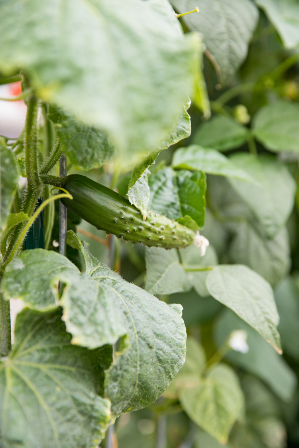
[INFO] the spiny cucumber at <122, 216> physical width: 0.029 meters
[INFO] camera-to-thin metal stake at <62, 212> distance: 0.406 meters
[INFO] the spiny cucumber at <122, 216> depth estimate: 0.397 meters
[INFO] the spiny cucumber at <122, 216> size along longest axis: 0.117 meters
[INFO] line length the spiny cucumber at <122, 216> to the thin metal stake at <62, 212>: 0.052 meters
